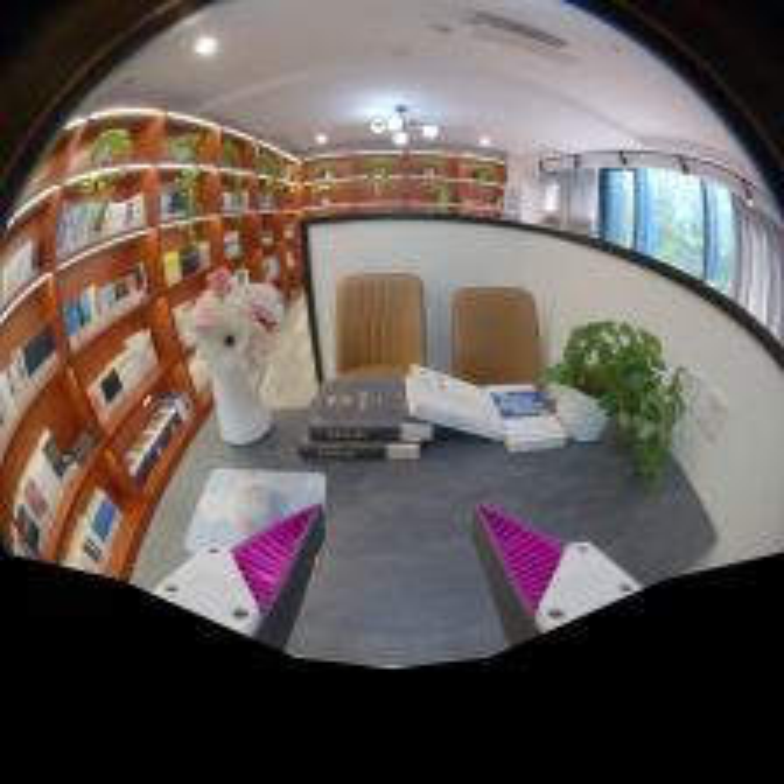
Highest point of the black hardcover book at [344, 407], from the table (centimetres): 7.0
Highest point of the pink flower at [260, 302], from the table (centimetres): 32.7
